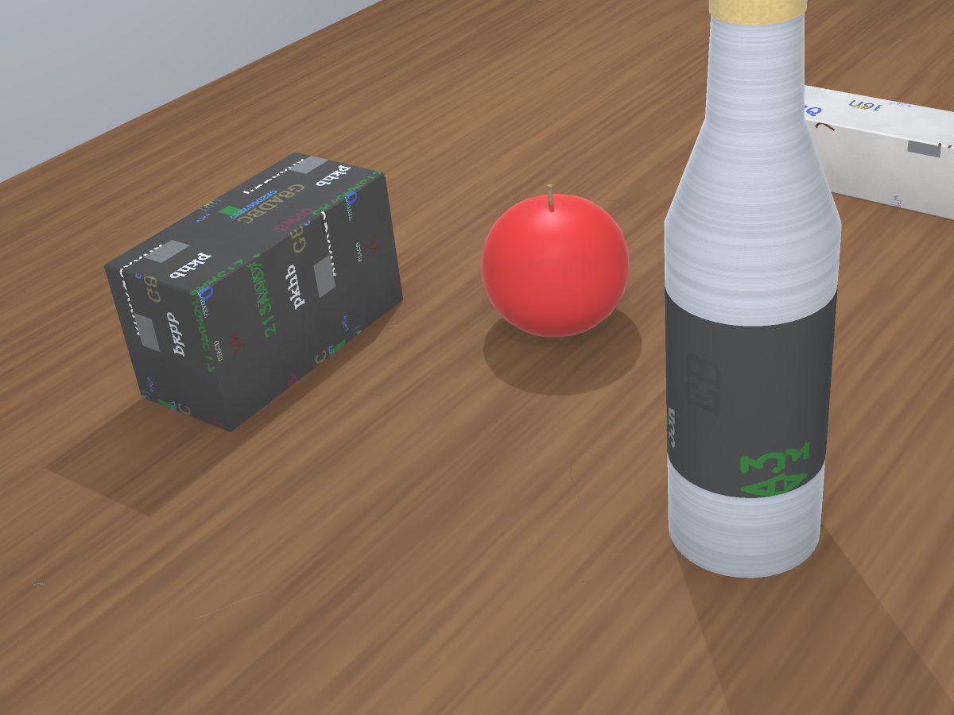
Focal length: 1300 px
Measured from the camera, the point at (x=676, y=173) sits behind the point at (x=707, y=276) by 36.1 cm.
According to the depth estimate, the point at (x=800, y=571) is 50.0 cm from the camera.
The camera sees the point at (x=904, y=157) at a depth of 71.4 cm.
